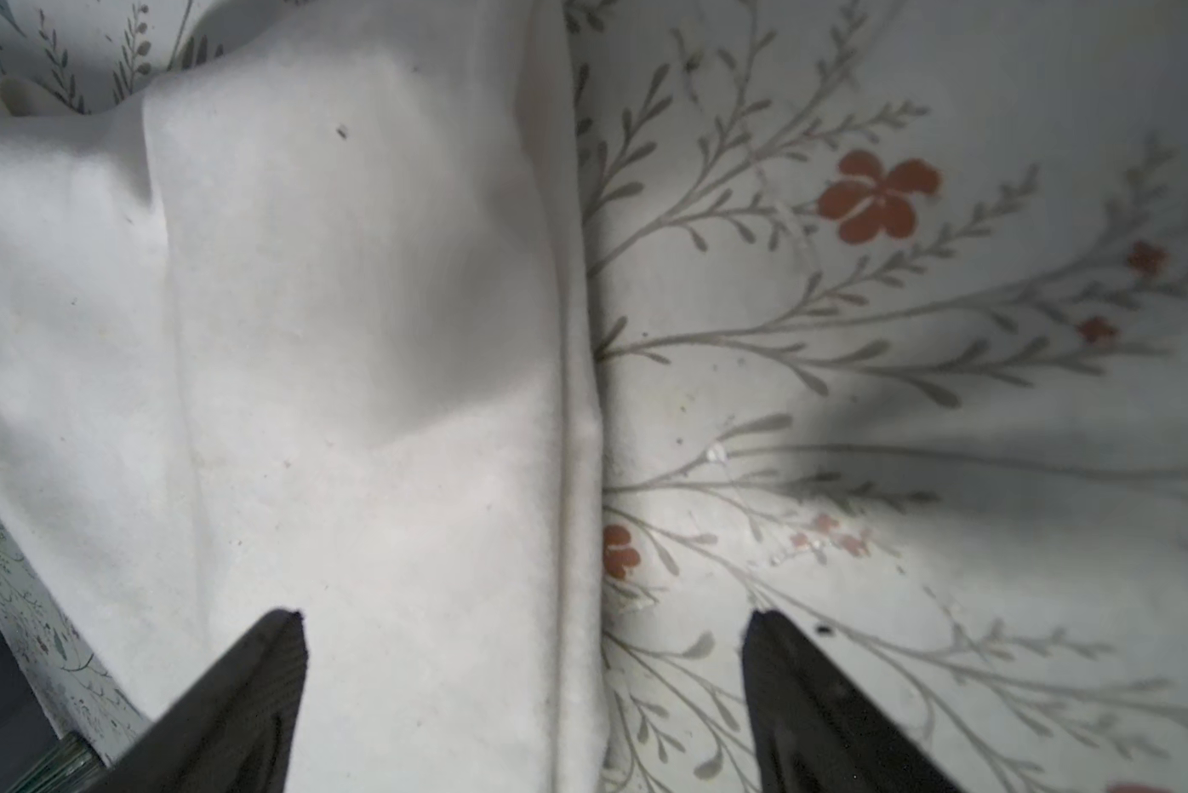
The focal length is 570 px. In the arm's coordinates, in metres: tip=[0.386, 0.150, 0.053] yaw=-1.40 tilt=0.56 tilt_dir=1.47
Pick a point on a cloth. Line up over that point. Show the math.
Cloth: at (228, 308)
Spot straight below the gripper: (578, 558)
Error right in the picture: about -0.079 m
Error up in the picture: about 0.039 m
Picture right, in the arm's axes = (cos(yaw), sin(yaw)) = (cos(-1.40), sin(-1.40)) = (0.170, -0.985)
Picture up, in the arm's axes = (-sin(yaw), cos(yaw)) = (0.985, 0.170)
Move = error right * picture right + error up * picture up = -0.079 * (0.170, -0.985) + 0.039 * (0.985, 0.170) = (0.025, 0.084) m
New position = tip + move = (0.386, 0.150) + (0.025, 0.084) = (0.411, 0.234) m
Distance to move = sqrt(0.025^2 + 0.084^2) = 0.088 m
Lined up already (within 0.02 m)? 0.088 >= 0.02, so no
